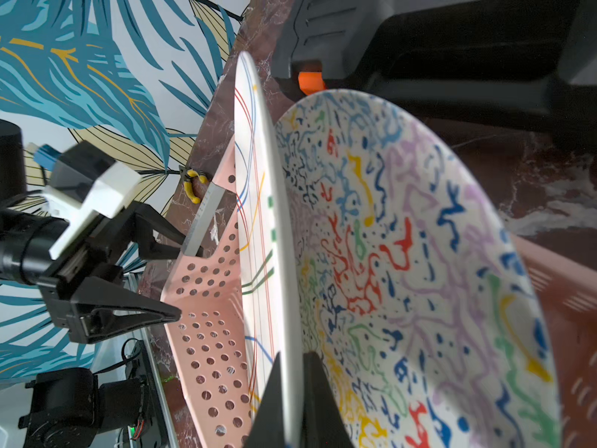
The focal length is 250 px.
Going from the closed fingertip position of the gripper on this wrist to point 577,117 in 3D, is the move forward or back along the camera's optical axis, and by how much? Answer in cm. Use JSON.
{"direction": "forward", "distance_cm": 2.3}

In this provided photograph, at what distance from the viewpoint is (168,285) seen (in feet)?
0.925

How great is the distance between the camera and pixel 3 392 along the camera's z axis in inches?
12.57

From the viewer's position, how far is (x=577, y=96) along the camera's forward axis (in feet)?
0.362

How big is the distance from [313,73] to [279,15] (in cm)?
29.4

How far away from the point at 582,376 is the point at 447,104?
15.7cm

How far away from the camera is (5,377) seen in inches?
22.26

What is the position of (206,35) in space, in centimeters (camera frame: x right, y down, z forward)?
(-20.7, -39.7, 56.0)

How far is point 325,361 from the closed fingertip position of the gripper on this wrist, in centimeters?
8.3

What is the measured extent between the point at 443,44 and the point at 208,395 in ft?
1.051

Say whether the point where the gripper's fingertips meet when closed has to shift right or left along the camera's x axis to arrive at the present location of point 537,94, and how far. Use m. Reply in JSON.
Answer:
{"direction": "right", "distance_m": 0.122}

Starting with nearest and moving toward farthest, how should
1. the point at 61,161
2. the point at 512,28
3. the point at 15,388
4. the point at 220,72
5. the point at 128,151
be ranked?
1. the point at 512,28
2. the point at 61,161
3. the point at 15,388
4. the point at 128,151
5. the point at 220,72

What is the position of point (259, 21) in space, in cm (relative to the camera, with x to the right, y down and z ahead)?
(-7.4, -35.9, 47.2)

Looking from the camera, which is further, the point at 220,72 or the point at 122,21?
the point at 220,72

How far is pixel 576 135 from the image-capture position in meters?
0.128

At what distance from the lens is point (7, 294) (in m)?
0.513

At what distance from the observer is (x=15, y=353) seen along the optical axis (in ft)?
1.841

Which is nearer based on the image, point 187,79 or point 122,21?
point 122,21

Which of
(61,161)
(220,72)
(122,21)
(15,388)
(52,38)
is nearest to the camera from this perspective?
(61,161)

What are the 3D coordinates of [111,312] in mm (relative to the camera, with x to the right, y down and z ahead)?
(-170, 75, 228)

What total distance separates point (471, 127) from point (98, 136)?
0.632 metres

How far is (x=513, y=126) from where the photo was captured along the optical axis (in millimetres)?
147

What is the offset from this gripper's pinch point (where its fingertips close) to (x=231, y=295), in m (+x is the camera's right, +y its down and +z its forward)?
(-0.088, 0.037, 0.233)

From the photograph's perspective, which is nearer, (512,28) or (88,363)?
(512,28)

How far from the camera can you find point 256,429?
6.2 cm

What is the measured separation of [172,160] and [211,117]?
0.167 m

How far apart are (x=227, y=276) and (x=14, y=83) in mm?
487
